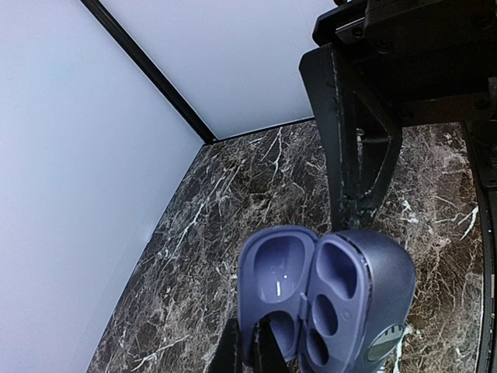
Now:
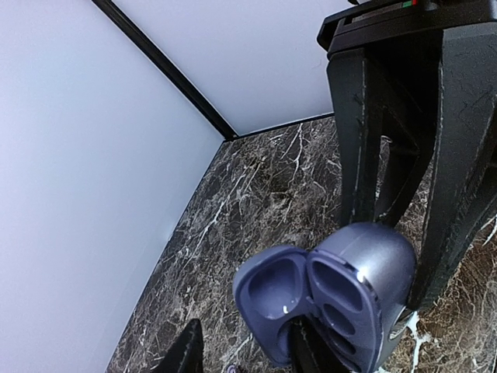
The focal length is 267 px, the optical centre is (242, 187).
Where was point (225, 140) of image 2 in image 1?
[205, 143]
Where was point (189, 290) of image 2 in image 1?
[168, 290]
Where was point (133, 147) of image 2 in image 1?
[114, 147]
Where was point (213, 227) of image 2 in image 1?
[193, 228]
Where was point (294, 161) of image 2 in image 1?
[274, 163]
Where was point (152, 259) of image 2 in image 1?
[131, 261]
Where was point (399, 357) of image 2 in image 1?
hidden
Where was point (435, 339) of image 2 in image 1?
[417, 331]
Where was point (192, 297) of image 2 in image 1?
[173, 297]
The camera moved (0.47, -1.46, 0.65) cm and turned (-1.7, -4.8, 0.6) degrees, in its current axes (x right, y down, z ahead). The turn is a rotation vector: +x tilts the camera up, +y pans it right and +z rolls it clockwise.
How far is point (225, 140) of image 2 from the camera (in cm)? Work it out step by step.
Match in image 1: (205, 143)
Lens distortion: small
With the camera's turn undone = (205, 143) rotated by (1.7, 4.8, -0.6) degrees = (227, 135)
Parallax in y = 135 - 140 = -5 px, too small to triangulate
Depth ≈ 88.5 cm
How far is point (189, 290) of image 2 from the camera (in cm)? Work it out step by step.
Match in image 1: (168, 290)
Lens distortion: too large to triangulate
Depth ≈ 51.5 cm
